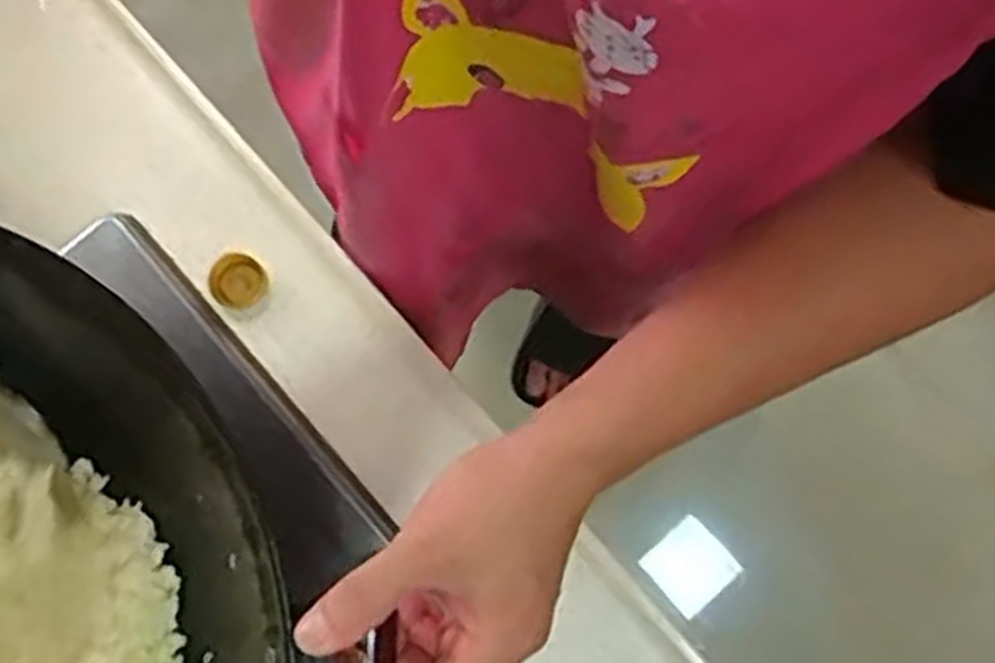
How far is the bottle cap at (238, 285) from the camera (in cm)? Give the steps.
Edges: (207, 282), (269, 282)
Real size ~ 4.1 cm
Size in the image = 269 - 207 = 62 px
Focal length ~ 1000 px
Depth = focal length * real size / size in the image = 1000 * 4.1 / 62 = 66.1 cm
